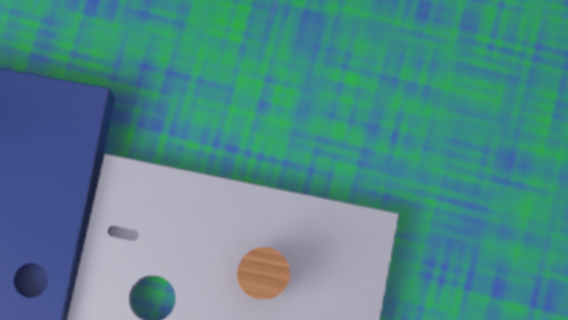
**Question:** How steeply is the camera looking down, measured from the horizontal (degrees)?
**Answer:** 78°

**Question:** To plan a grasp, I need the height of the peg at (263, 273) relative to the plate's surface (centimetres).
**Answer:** 1.6 cm

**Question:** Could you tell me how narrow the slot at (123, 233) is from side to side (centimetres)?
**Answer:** 0.4 cm

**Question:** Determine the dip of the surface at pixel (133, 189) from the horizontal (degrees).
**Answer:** 0°

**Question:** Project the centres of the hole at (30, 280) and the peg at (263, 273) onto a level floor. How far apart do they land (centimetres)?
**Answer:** 8.3 cm

